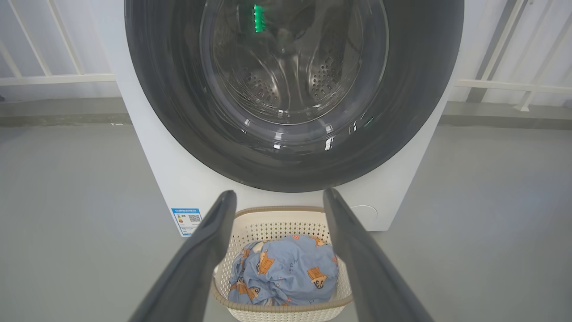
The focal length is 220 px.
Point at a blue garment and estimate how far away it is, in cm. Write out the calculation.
Pixel: (284, 271)
Edge pixels: (232, 270), (337, 270)
Span in the image = 337 − 232 = 105 px
Actual span ≈ 23.1 cm
Depth = focal length × actual span / span in the image = 220 × 23.1 / 105 = 48.4 cm
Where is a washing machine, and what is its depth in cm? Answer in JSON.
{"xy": [284, 93], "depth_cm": 43.1}
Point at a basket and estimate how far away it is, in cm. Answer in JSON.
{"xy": [262, 222], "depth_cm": 53.8}
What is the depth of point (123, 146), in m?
1.005
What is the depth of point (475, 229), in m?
0.638
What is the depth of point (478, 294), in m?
0.481
